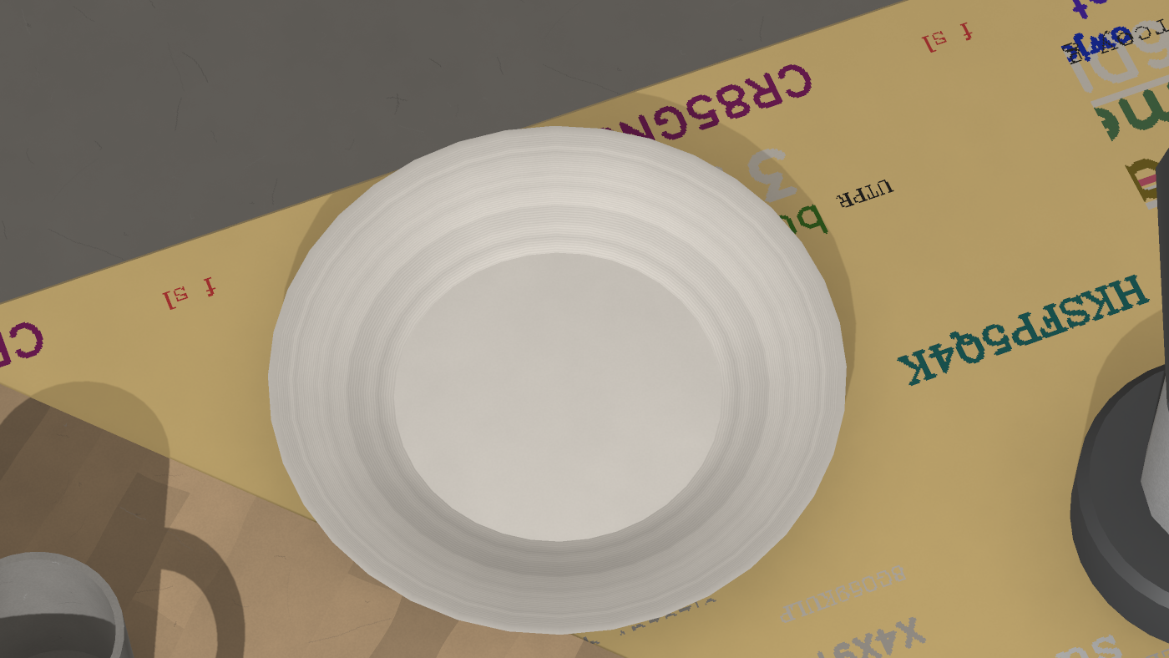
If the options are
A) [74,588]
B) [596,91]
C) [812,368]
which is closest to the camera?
[74,588]

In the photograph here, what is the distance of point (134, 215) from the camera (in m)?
2.536

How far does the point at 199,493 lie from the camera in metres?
1.485

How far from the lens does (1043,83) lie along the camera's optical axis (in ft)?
5.160

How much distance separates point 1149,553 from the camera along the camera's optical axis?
143.2cm

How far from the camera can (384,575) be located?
144.4cm

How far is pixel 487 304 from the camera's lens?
1.521 metres

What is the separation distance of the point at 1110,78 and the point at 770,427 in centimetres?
21.6

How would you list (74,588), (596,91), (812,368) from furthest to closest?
(596,91) > (812,368) > (74,588)

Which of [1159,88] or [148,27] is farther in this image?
[148,27]

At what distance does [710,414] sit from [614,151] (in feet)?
0.378

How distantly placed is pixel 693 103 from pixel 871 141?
7.3 cm

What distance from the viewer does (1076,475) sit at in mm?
1457

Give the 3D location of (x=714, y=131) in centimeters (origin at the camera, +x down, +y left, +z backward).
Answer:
(-7.9, -5.2, -156.3)

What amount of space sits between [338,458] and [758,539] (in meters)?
0.162

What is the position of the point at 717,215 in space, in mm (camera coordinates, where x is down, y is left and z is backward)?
(-44, -52, -1524)

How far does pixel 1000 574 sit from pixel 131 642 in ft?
1.068

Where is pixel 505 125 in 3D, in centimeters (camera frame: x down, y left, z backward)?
(-13.3, 5.2, -256.7)

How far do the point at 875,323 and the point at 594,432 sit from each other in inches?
4.73

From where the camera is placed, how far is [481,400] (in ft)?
4.921

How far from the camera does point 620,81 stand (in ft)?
8.474

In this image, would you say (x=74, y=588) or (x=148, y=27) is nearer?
(x=74, y=588)

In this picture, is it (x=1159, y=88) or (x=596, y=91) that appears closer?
(x=1159, y=88)
